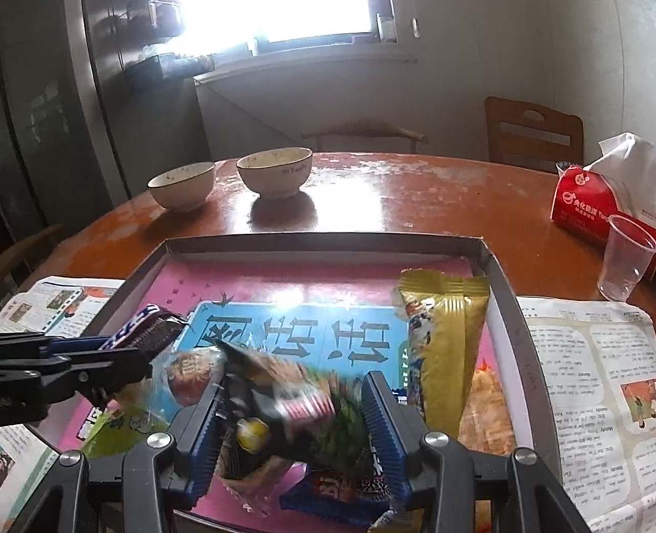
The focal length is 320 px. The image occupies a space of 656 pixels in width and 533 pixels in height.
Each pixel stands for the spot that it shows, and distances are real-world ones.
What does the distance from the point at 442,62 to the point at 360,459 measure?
1.314 m

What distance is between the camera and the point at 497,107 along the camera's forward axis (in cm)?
87.7

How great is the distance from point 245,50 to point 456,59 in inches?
33.36

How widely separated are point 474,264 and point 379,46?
114.1 centimetres

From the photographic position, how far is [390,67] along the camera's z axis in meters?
1.036

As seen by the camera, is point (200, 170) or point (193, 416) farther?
point (200, 170)

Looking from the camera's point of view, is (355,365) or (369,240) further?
(369,240)

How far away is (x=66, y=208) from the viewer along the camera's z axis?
791 millimetres

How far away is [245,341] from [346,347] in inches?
2.78

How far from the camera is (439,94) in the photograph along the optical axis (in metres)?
1.051

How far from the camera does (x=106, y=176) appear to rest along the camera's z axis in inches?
28.64

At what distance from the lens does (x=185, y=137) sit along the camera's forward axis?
1099mm

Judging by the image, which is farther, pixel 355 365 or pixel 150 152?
pixel 150 152

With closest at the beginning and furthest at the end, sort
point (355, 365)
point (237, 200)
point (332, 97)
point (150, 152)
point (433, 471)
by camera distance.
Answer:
point (433, 471) < point (355, 365) < point (237, 200) < point (150, 152) < point (332, 97)

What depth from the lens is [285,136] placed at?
124.6cm

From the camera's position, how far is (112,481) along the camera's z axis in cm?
5.2

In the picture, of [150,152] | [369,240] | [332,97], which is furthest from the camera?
[332,97]

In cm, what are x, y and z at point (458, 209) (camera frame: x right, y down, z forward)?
(17.8, -8.0, 39.8)

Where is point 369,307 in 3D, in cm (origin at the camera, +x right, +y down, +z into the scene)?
(3.0, 3.0, 23.0)

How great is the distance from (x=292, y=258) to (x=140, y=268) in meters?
0.143

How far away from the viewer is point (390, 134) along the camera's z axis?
1.121 m

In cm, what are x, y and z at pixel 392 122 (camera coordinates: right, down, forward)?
(26.2, -57.3, 114.6)

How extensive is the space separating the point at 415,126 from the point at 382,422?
4.116ft
